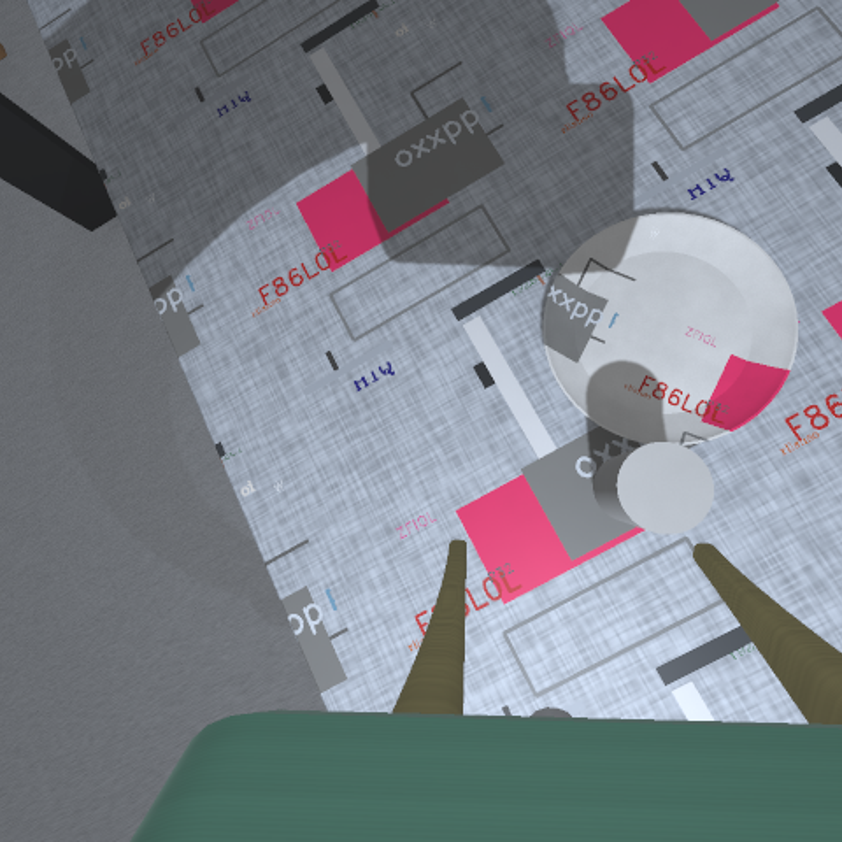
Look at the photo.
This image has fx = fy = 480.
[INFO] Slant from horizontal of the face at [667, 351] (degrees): 0°
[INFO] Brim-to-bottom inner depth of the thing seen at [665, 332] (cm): 1 centimeter
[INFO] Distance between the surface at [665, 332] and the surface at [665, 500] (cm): 14 centimeters
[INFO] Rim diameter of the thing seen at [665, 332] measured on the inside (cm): 15 centimeters
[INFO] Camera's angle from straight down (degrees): 15°
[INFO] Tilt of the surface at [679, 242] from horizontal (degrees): 24°
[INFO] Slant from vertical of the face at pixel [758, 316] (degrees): 68°
